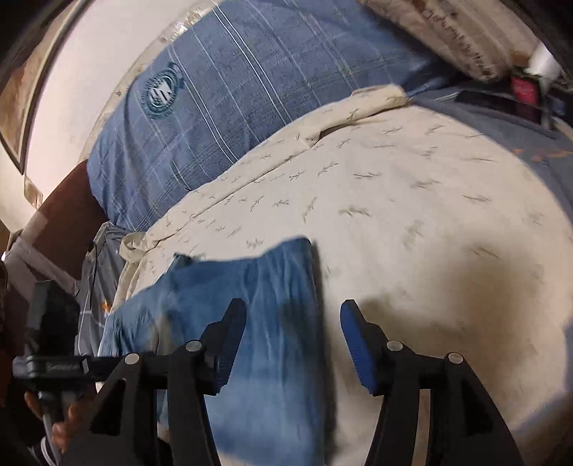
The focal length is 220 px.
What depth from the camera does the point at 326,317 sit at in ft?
0.468

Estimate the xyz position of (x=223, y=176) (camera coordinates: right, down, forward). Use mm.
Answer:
(-141, -143, 440)

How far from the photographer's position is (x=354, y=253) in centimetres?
15.7

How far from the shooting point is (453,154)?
0.150 m

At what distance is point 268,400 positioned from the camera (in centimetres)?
12.1

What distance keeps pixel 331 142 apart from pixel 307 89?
0.188 m

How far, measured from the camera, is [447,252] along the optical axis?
0.118 metres

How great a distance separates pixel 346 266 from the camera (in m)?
0.155

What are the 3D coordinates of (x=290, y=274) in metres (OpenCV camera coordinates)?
(0.001, 0.021, 0.155)

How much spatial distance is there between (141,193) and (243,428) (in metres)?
0.656

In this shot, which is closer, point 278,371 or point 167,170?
point 278,371

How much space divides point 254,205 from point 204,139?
28.3 cm

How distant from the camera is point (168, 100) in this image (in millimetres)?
396

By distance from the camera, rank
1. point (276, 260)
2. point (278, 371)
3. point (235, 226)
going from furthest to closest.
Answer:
point (235, 226) → point (276, 260) → point (278, 371)

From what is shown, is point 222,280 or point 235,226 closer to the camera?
point 222,280

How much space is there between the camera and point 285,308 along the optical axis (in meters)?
0.146

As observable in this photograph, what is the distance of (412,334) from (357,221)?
0.096 metres
